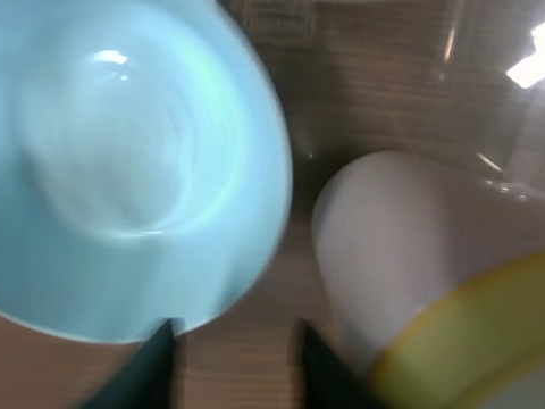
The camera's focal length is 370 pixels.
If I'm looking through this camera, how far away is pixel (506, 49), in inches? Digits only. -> 5.9
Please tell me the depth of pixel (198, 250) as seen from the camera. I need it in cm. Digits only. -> 14.7
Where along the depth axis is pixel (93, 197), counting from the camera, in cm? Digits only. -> 15.0
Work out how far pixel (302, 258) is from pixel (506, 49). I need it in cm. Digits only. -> 12.0
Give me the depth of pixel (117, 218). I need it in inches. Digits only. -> 6.1
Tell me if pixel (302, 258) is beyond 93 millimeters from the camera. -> yep
